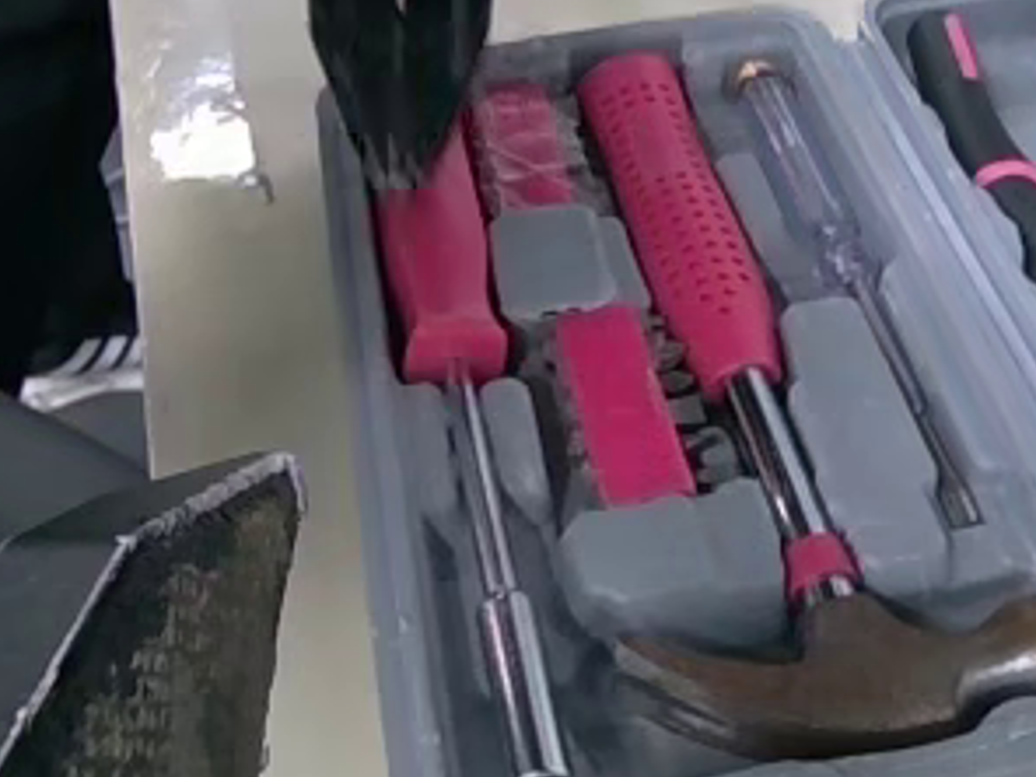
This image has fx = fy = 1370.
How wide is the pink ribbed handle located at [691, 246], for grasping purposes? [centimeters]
I'd put it at 2.1 centimeters.
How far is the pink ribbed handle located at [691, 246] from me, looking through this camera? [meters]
It's about 0.271 meters away.
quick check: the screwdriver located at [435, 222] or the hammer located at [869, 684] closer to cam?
The hammer is nearer the lens.
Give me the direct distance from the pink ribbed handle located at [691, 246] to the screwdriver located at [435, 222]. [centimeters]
Around 5.0 centimeters, point to point.
